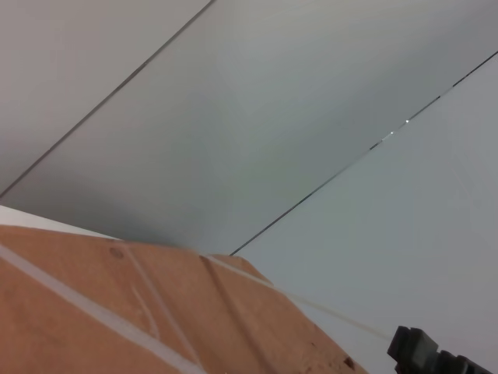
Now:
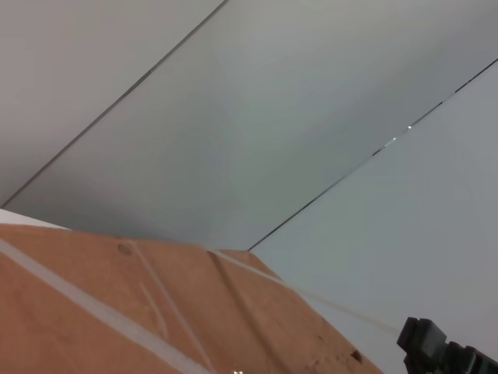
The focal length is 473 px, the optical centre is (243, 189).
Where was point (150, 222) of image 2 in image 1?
[146, 216]
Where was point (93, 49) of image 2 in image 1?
[86, 41]
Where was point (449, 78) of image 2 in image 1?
[447, 71]
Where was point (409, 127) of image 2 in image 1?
[407, 121]
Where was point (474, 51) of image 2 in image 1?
[473, 44]
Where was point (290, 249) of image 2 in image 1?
[287, 244]
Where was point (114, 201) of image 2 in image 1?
[109, 195]
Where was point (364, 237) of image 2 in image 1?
[361, 231]
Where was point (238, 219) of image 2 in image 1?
[234, 213]
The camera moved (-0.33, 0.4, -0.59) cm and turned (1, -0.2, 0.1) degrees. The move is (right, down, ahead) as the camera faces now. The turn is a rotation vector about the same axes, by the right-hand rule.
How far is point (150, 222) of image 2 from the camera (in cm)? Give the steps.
In image 1: (146, 216)
Lens distortion: small
Without the rotation = (146, 216) rotated by (-1, 0.2, -0.1) degrees = (148, 224)
Disparity in x = 148 - 150 = -2 px, too small to triangulate
Depth ≈ 73.3 cm
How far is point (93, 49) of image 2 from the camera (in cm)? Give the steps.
In image 1: (86, 41)
Lens distortion: small
Without the rotation = (86, 41) rotated by (-1, 0.2, -0.1) degrees = (88, 50)
Disparity in x = 88 - 93 = -5 px, too small to triangulate
Depth ≈ 56.2 cm
